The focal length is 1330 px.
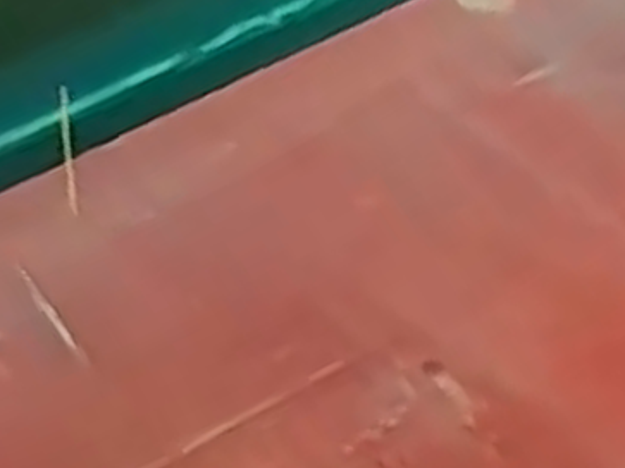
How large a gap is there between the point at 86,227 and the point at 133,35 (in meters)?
0.209

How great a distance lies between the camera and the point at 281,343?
2.337ft

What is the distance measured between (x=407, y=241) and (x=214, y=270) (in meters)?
0.110

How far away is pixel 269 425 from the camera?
67.2 cm

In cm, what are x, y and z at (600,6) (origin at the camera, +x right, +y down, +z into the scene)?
(19.5, -15.6, 93.1)

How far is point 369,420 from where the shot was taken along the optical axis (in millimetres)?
671

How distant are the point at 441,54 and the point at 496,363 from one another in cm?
26.5

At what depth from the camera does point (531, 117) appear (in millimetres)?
853

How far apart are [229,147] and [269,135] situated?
2.7 cm

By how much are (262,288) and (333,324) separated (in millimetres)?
50

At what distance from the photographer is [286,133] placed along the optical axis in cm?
84.0

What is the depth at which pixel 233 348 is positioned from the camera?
712 millimetres

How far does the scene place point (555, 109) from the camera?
0.859 metres

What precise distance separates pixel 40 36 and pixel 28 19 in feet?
0.051

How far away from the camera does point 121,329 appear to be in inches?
28.46

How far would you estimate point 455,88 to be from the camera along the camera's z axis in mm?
872

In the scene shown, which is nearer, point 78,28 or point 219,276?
point 219,276

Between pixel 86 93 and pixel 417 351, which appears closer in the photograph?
pixel 417 351

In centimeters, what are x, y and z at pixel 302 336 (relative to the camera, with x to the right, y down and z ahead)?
(-0.6, 5.4, 71.3)

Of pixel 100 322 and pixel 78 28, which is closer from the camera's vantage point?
pixel 100 322

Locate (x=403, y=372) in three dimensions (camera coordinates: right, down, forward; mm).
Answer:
(46, 70, 692)
